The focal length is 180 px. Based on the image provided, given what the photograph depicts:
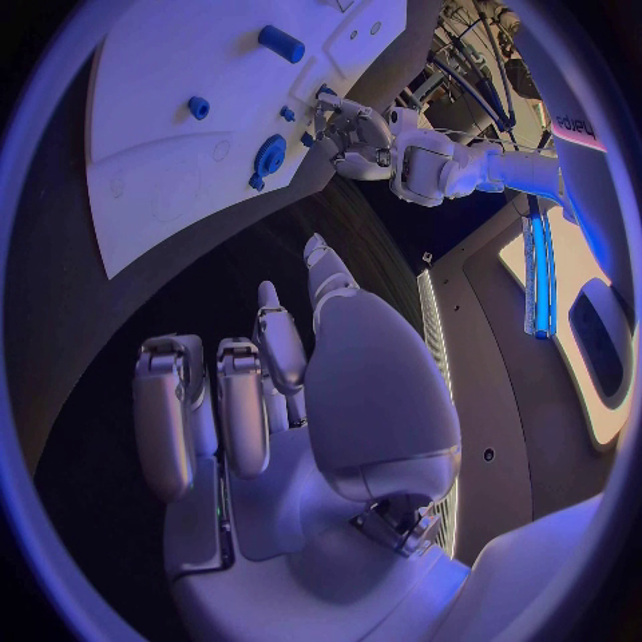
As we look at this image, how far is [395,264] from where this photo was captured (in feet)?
7.095

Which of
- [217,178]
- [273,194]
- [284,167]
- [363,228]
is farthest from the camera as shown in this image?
[363,228]

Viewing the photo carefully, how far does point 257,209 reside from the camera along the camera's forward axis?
0.366 metres

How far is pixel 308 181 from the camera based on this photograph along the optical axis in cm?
50.9

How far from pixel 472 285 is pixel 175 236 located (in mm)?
2450

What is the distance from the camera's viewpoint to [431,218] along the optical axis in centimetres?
217.2

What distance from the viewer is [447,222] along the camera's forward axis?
83.44 inches

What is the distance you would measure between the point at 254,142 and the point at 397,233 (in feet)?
8.793

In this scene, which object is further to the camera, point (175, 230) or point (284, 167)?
point (284, 167)

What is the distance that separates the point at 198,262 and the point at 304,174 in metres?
0.342

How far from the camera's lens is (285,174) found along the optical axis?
0.342m

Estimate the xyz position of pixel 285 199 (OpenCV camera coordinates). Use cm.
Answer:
(-8.8, -28.0, 47.2)

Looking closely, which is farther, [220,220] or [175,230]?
[220,220]

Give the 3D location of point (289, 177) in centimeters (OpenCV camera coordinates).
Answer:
(-6.2, -26.8, 36.7)

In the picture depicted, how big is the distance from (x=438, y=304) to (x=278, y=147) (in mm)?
2362

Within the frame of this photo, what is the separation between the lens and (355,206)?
199.7 centimetres

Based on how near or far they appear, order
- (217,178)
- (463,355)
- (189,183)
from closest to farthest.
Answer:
1. (189,183)
2. (217,178)
3. (463,355)

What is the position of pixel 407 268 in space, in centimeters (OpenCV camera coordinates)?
(133.8, -62.1, 241.2)

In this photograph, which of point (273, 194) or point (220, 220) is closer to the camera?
point (220, 220)

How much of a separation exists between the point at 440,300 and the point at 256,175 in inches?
94.39

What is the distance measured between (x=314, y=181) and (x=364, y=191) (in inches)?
83.92

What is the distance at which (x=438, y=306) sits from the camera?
1.939 meters

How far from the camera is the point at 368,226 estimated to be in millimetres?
2038
